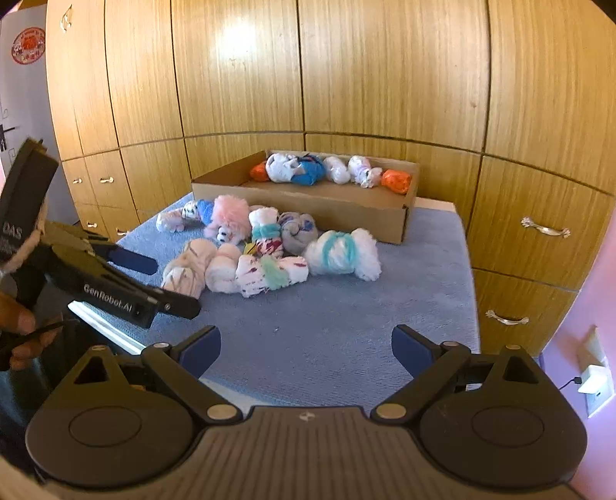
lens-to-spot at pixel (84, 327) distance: 25 centimetres
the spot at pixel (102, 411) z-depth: 5 centimetres
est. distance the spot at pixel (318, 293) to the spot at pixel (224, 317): 8 centimetres
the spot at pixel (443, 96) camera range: 35 centimetres
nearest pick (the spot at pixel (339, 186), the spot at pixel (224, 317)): The spot at pixel (224, 317)
